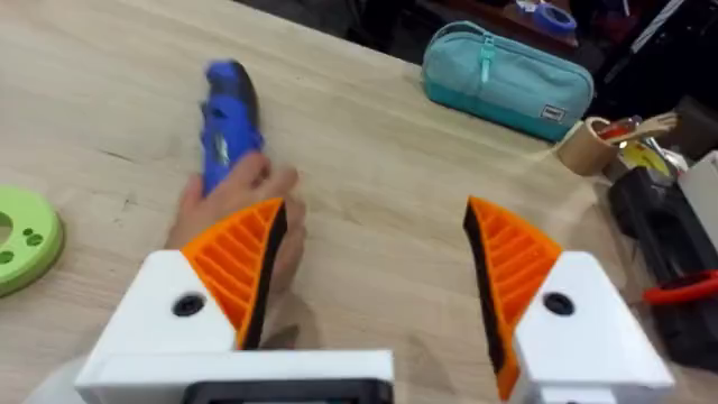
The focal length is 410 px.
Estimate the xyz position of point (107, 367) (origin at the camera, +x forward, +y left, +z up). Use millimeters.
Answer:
(97, 61, -41)

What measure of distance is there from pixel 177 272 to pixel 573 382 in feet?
0.38

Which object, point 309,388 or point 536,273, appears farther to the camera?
point 536,273

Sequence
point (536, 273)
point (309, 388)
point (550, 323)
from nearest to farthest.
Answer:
1. point (309, 388)
2. point (550, 323)
3. point (536, 273)

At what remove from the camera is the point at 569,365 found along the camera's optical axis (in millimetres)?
102

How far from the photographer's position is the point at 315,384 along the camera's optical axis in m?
0.09

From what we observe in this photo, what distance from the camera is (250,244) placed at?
0.15m

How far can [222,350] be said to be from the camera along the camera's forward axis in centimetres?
10.3

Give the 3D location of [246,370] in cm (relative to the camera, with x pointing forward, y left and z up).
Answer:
(9.6, 2.8, -4.1)

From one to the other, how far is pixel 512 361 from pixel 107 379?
0.328ft

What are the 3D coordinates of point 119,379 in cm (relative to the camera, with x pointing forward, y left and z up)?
(9.4, 5.6, -4.2)

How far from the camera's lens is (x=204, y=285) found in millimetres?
126

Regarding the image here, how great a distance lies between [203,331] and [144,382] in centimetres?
1.9

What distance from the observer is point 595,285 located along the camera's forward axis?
0.415 ft

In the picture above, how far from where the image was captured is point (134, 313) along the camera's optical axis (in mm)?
115

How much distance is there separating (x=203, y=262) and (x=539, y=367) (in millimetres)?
105

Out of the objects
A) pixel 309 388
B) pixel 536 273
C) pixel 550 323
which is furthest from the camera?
pixel 536 273

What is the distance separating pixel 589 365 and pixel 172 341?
0.348ft

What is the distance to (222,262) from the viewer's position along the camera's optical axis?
140 mm

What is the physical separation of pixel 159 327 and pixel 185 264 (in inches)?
1.05

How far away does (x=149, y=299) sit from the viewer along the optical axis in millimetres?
120

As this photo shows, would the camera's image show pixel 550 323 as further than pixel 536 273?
No
